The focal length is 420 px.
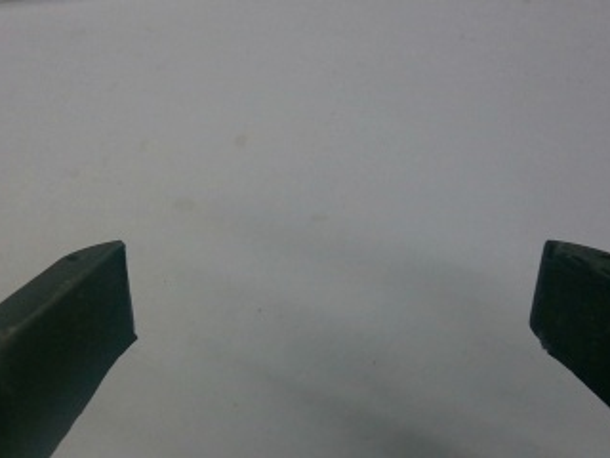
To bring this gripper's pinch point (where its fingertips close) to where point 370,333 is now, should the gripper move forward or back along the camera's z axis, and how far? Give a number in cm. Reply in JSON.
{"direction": "forward", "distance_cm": 2.9}

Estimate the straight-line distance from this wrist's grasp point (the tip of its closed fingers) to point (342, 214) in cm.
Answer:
5.8

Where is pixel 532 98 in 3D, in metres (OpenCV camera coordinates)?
(0.107, -0.062, 0.198)

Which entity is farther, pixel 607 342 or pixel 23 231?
pixel 23 231

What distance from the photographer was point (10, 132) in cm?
21.2

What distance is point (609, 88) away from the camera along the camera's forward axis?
0.198 meters

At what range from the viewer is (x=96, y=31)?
0.853 ft

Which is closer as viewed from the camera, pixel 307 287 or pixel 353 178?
pixel 307 287

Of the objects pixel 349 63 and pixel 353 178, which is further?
pixel 349 63

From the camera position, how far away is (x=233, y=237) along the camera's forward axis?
16.6cm

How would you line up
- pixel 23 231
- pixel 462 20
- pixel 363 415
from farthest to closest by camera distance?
pixel 462 20 → pixel 23 231 → pixel 363 415

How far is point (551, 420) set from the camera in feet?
0.409

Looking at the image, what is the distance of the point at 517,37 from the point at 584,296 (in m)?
0.194

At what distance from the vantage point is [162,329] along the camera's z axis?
147 mm

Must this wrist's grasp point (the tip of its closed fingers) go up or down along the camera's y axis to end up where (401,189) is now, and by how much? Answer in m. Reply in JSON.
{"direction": "up", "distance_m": 0.023}

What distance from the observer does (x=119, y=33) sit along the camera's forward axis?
0.257m

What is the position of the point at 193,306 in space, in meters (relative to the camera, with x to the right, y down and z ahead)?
(-0.041, 0.028, 0.151)

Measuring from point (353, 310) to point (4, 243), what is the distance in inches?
5.89

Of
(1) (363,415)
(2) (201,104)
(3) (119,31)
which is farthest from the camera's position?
(3) (119,31)

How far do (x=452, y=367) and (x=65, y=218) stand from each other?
0.542ft

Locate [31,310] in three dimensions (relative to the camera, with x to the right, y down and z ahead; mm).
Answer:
(-42, 12, 62)

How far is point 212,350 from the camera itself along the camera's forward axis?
0.465 ft

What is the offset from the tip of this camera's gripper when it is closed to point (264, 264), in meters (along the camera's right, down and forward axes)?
(-0.021, 0.007, 0.046)

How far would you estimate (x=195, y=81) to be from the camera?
0.224 metres

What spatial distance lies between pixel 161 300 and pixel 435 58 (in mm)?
181

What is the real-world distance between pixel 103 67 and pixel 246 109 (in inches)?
3.93

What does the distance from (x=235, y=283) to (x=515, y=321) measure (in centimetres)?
9.9
